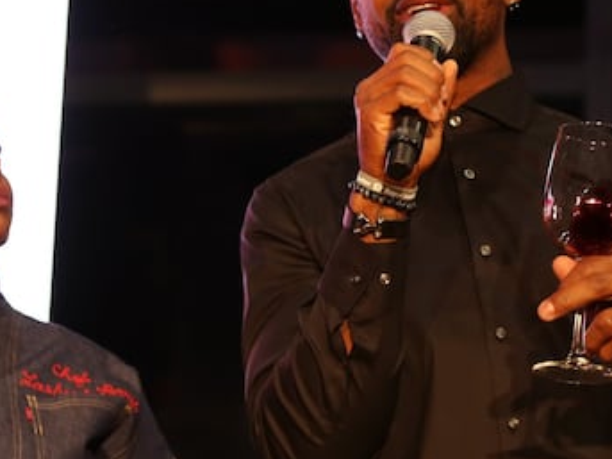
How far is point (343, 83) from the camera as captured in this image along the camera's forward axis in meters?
4.81

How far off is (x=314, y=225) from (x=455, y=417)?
1.14 ft

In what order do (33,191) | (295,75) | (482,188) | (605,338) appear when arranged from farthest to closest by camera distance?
(295,75) > (33,191) > (482,188) > (605,338)

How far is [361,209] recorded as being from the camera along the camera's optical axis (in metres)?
2.20

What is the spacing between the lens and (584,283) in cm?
204

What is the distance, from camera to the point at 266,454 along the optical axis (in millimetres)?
2286

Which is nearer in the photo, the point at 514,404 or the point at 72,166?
the point at 514,404

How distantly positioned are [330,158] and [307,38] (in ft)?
7.52

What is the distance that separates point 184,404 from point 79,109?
2.80ft

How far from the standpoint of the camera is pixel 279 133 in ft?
15.8

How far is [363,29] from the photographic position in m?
2.58

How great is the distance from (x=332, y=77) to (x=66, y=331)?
2.17 metres

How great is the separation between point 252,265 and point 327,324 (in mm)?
312

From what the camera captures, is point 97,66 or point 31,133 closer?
point 31,133

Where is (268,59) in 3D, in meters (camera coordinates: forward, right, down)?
(4.88, -0.10, -0.46)

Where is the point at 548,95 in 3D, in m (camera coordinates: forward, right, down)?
(4.69, 0.64, -0.35)

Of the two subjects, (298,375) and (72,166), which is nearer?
(298,375)

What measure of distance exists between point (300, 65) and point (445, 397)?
8.58 ft

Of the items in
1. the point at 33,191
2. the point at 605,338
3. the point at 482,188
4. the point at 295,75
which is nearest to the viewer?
the point at 605,338

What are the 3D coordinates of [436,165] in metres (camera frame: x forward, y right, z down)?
(2.54, 0.19, -0.09)

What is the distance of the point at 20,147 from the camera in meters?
3.22

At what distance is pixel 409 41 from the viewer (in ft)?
7.35

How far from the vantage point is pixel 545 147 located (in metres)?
2.57
